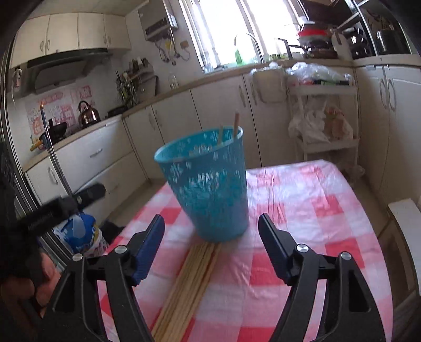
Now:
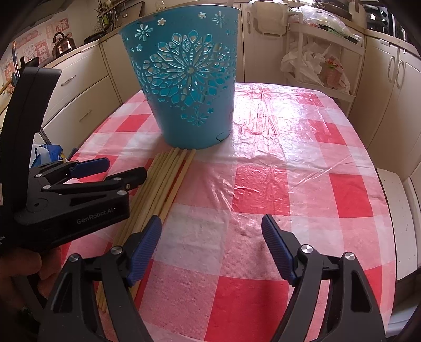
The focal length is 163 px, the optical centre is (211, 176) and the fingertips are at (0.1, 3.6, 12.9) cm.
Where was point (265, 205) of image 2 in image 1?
[273, 279]
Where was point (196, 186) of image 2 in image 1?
[224, 270]
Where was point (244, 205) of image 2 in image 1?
[258, 281]
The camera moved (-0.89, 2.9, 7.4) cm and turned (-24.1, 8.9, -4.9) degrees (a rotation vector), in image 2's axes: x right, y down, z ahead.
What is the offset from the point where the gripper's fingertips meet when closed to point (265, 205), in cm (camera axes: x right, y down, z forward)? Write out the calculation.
Same point in image 1: (273, 279)
Lens distortion: too large to triangulate
Depth by eye ≈ 14.1 cm
Right of the camera ≈ 4.9 cm
Down from the camera ≈ 2.6 cm
Offset = (right, down, depth) − fingertips = (4.9, 2.6, 14.1) − (0.1, 3.6, 12.9) = (4.8, -1.0, 1.2) cm
Between the fingers? maybe
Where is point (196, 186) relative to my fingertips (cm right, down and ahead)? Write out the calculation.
Same point in image 1: (224, 270)
Lens distortion: too large to triangulate
Depth by eye ≈ 16.3 cm
Right of the camera = (x − centre x) × depth ÷ focal length = (196 − 211) × 16.3 ÷ 163 = -1.5 cm
Down from the camera = (y − centre y) × depth ÷ focal length = (186 − 176) × 16.3 ÷ 163 = 1.0 cm
Offset = (right, down, depth) − fingertips = (-1.5, 1.0, 16.3) − (0.1, 3.6, 12.9) = (-1.6, -2.6, 3.4) cm
Between the fingers? no
